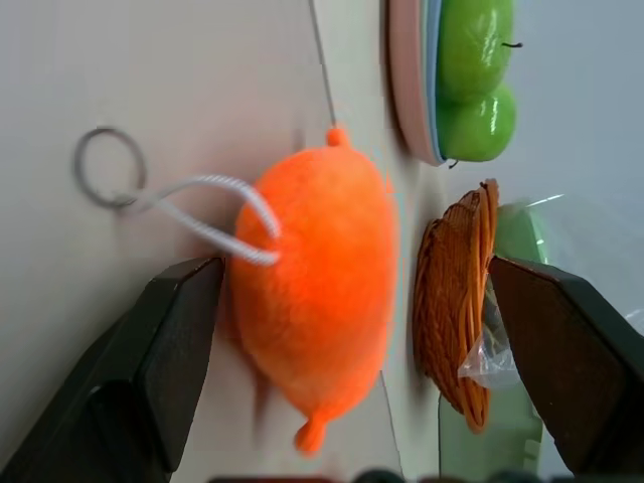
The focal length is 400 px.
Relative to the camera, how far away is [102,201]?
0.079 meters

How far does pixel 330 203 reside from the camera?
9.8 cm

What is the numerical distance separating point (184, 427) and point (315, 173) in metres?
0.063

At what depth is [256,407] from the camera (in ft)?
0.422

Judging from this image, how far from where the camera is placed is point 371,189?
110 mm

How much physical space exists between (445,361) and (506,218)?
0.158 meters

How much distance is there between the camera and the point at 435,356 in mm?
347

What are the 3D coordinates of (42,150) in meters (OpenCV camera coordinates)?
(-0.049, -0.016, 0.069)

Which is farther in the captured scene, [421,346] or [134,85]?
[421,346]

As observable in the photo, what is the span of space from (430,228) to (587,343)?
0.331 metres

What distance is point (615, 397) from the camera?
0.200 ft

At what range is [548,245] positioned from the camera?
14.56 inches

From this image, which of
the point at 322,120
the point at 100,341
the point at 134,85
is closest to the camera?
the point at 100,341

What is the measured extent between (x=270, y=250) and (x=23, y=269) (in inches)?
1.82

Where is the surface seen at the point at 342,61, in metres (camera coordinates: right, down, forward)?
(0.010, -0.088, 0.193)

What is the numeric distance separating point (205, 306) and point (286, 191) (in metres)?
0.033

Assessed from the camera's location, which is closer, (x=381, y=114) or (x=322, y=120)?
(x=322, y=120)

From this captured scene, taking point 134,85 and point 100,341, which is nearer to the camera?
point 100,341

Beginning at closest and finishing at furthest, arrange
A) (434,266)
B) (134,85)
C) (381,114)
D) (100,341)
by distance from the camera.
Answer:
1. (100,341)
2. (134,85)
3. (381,114)
4. (434,266)

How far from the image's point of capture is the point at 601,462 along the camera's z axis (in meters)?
0.065

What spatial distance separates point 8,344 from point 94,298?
1.6 cm

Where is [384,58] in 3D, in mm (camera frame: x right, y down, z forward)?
(41, -122, 262)

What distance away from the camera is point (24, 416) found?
0.068 meters
